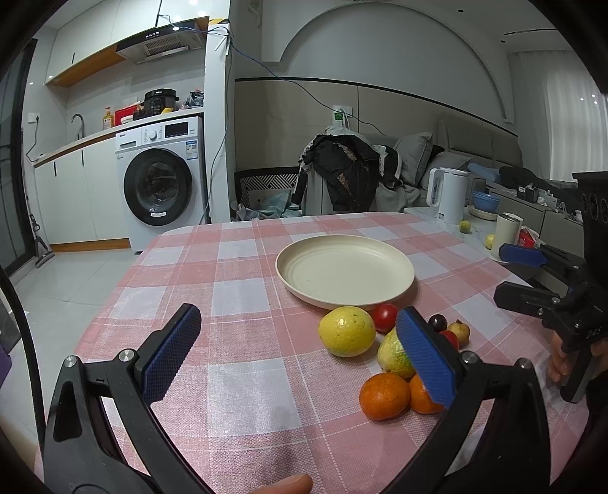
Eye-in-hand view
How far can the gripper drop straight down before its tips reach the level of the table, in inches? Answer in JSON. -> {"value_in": 3.9}
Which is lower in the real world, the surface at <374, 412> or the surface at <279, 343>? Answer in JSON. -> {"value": "surface at <279, 343>"}
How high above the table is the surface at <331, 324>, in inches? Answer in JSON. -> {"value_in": 1.6}
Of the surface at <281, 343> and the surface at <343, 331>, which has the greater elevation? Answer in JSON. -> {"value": "surface at <343, 331>"}
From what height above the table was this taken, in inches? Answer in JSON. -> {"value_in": 7.2}
